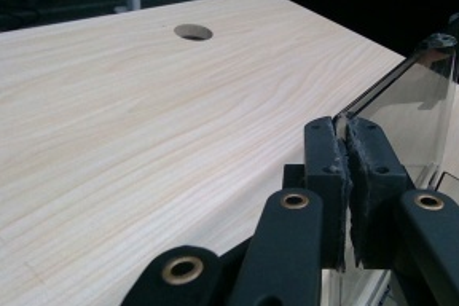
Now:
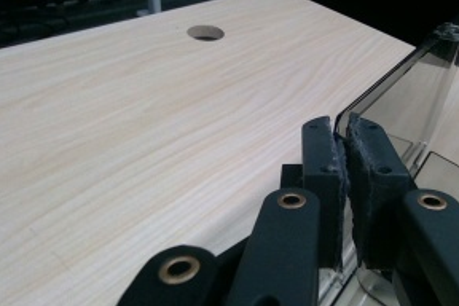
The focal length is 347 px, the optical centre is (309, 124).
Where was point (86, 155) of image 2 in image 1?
[65, 156]
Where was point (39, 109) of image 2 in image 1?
[11, 104]
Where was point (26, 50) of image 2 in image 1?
out of view
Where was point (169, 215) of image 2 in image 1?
[156, 223]
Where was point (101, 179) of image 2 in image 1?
[81, 182]
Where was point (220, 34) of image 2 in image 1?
[209, 34]
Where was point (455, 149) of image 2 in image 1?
[445, 159]
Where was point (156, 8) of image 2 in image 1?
[136, 5]
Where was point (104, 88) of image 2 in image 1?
[85, 85]
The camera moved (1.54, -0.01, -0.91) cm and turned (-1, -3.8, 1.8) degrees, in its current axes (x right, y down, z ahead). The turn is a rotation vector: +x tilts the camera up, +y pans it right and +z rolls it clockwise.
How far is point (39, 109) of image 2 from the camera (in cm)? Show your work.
Match in image 1: (11, 104)
Lens distortion: small
With the camera's turn undone = (11, 104) rotated by (1, 3.8, -1.8) degrees = (48, 108)
Disparity in x = 48 − 39 = 9 px, too small to triangulate
Depth by eye ≈ 31.0 cm
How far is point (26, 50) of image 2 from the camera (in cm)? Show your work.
Match in image 1: out of view, so can't triangulate
Depth by eye ≈ 37.4 cm
